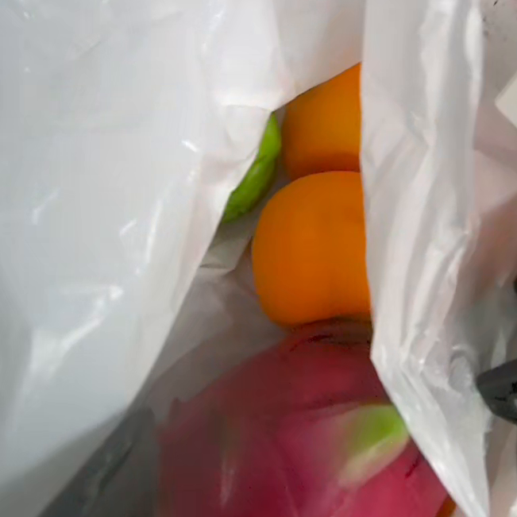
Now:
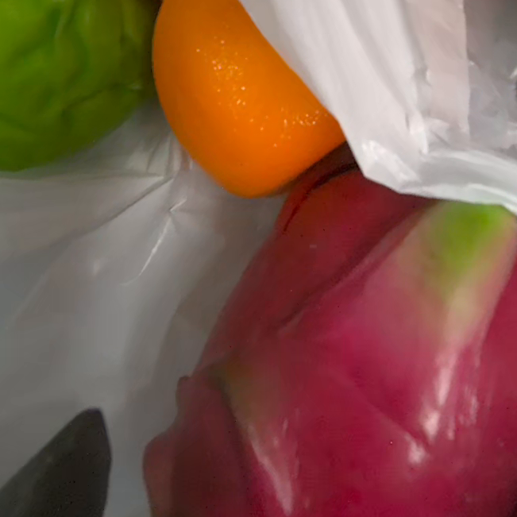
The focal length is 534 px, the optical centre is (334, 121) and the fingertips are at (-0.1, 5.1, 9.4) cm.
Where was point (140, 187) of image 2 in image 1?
[207, 259]
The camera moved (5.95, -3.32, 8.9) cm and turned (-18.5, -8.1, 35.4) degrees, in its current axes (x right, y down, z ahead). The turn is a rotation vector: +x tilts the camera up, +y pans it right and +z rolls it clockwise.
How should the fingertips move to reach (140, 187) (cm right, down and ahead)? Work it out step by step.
Same point in image 1: (207, 259)
Lens distortion: small
Without the rotation = (207, 259) rotated by (18.5, 8.1, -35.4) degrees = (331, 116)
Shift in x = 331 - 140 = 191 px
Pixels from centre = 331 - 334 = -3 px
Depth = (focal length · move right - pixels from centre · move ahead) / shift = (534 · 5.95 - (-3) · 8.9) / 191 = (3177.3 - (-26.7)) / 191 = 3204 / 191 = 16.8 cm
Right of the camera ≈ -6.1 cm
Down from the camera ≈ 1.9 cm
Offset = (right, down, depth) - fingertips = (-6.1, 1.9, 16.8) - (-0.1, 5.1, 9.4) = (-6.0, -3.2, 7.4) cm
Is that point where the fingertips would close? no
